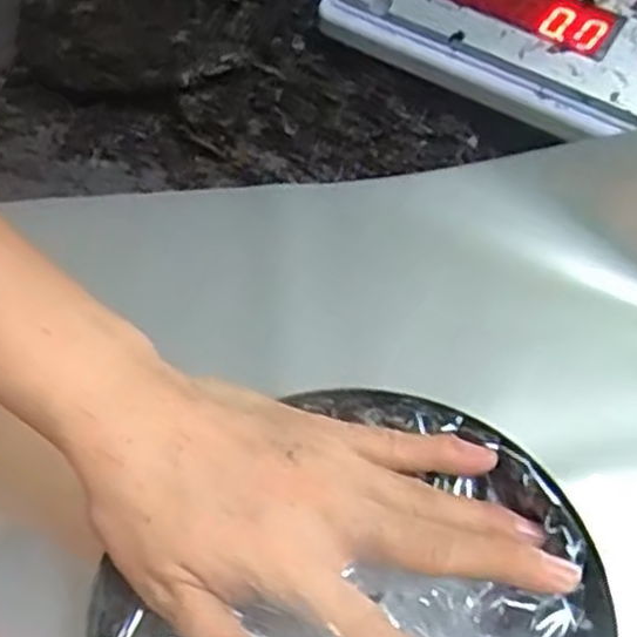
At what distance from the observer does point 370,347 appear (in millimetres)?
494

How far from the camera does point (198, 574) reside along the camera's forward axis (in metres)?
0.30

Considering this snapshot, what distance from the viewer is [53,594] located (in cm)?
57.3

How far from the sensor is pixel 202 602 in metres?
0.30

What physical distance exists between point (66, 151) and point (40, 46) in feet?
0.31

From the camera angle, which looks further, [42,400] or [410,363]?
[410,363]

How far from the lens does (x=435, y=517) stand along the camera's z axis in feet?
1.07

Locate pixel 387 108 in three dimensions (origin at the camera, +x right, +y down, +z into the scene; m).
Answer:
(0.043, -0.128, 0.543)

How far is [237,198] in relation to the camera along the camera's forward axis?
50.5 cm

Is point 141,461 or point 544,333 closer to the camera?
point 141,461

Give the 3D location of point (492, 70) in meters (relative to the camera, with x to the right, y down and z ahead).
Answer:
(0.100, -0.142, 0.512)

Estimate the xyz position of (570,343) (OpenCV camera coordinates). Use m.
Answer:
(0.131, 0.013, 0.454)

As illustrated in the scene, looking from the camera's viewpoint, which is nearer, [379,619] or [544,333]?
[379,619]

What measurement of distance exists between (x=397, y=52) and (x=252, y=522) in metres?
0.34

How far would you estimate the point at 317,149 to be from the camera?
21.42 inches

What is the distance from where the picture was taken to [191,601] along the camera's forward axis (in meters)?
0.30

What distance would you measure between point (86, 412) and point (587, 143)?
1.004ft

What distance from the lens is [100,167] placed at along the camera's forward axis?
0.55 m

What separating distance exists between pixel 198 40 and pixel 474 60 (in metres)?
0.17

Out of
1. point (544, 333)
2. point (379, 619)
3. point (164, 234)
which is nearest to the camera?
point (379, 619)

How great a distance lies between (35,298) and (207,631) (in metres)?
0.14

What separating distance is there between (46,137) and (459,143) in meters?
0.26

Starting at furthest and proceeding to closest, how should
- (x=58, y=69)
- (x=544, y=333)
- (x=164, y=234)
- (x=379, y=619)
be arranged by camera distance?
(x=58, y=69), (x=164, y=234), (x=544, y=333), (x=379, y=619)
